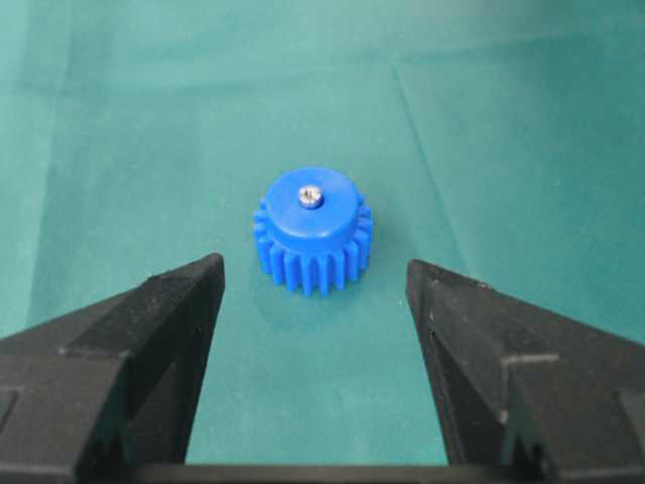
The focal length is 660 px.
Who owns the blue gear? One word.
Unknown
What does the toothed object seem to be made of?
Plastic, mostly
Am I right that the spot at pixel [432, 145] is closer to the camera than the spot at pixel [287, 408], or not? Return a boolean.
False
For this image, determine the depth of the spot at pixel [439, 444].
30.7 cm.
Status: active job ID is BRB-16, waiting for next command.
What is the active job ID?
The active job ID is BRB-16.
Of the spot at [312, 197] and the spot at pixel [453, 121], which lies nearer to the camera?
The spot at [312, 197].
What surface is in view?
It is a green, cloth-like surface with some creases.
